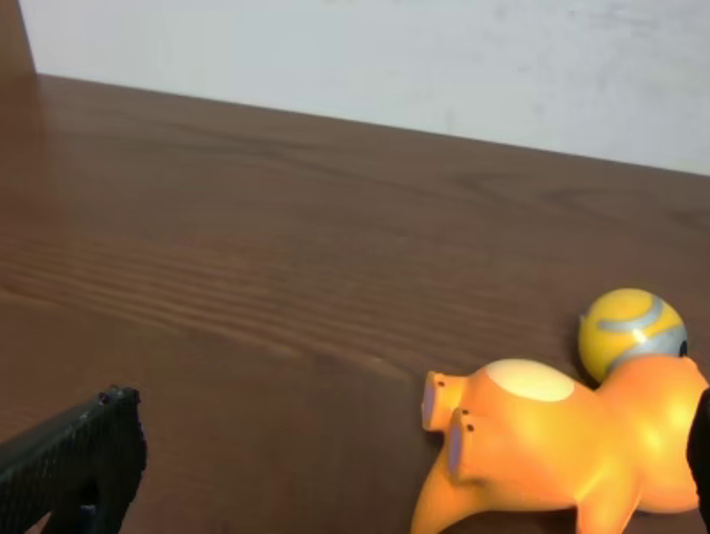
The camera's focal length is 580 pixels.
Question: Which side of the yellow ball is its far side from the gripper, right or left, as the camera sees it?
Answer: right

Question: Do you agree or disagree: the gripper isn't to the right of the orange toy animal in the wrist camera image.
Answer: agree

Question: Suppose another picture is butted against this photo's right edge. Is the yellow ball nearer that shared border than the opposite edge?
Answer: yes

